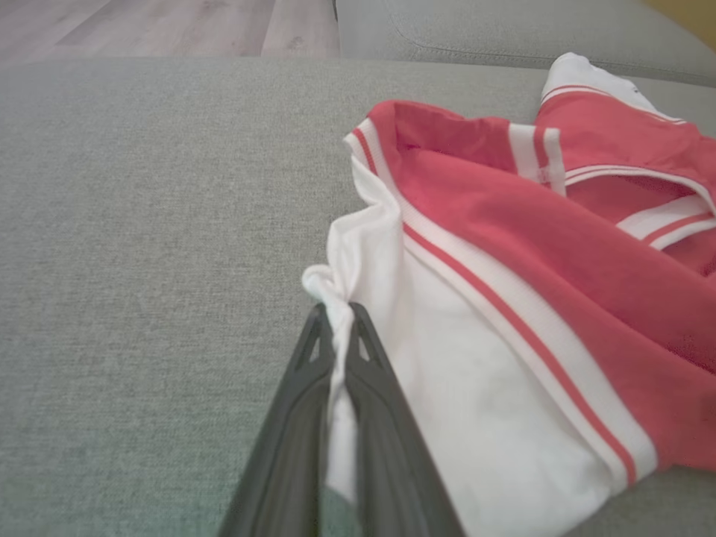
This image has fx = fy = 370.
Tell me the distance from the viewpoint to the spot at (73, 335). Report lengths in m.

0.129 m

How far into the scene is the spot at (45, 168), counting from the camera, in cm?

18.8 cm

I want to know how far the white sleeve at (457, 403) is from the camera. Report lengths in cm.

11.4 cm

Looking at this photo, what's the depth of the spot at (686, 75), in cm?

52.8 cm

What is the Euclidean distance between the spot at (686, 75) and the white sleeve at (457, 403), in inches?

26.8 in

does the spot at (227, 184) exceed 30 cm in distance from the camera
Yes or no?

No

